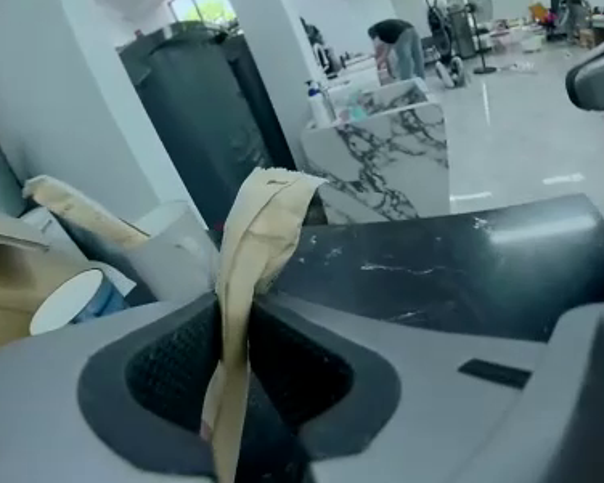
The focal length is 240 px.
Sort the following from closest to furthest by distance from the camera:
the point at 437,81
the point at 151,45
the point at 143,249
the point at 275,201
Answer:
the point at 275,201, the point at 143,249, the point at 151,45, the point at 437,81

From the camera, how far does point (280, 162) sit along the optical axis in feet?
4.451

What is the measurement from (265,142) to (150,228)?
1.205m

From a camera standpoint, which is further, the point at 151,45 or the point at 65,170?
the point at 65,170

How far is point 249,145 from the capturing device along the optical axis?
906 mm

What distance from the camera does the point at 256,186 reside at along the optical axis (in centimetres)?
10.3

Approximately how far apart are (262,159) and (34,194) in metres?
0.965

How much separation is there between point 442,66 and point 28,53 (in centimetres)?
431.2

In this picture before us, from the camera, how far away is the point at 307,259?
25.1 cm

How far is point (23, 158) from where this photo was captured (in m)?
0.744

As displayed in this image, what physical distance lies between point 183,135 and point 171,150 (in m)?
0.070

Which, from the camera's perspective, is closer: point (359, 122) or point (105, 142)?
point (105, 142)

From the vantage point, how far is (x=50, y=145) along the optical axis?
1.774 ft

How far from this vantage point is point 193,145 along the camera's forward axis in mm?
700

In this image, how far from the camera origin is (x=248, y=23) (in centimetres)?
80.6

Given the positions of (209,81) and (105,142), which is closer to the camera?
(105,142)

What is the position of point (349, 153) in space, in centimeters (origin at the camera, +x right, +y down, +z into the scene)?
(16.6, -28.4, 78.5)

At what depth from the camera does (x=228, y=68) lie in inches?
33.27

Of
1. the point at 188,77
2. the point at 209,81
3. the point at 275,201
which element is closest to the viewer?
the point at 275,201

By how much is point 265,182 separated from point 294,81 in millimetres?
1130

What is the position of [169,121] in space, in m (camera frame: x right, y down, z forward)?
(-0.418, -0.380, 0.629)

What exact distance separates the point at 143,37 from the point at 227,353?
2.843 feet

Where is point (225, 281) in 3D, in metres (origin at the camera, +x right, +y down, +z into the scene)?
(-0.033, 0.019, 0.106)
